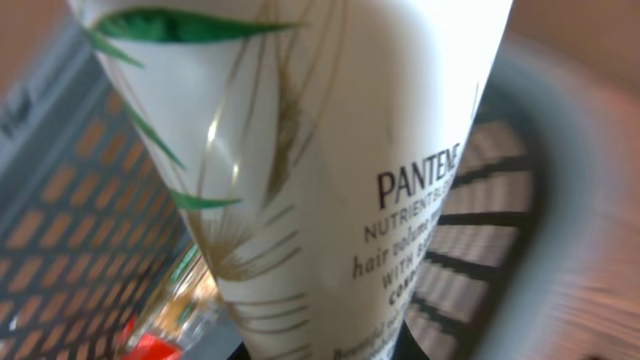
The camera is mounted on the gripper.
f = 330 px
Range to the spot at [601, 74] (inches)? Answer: 17.8 inches
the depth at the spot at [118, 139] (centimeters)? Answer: 24.9 centimeters
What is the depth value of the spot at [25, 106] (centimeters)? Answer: 19.6 centimeters
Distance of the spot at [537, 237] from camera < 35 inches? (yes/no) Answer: yes
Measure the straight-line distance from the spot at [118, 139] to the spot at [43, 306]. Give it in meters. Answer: 0.157 meters
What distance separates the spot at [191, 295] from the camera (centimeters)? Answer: 36.3 centimeters
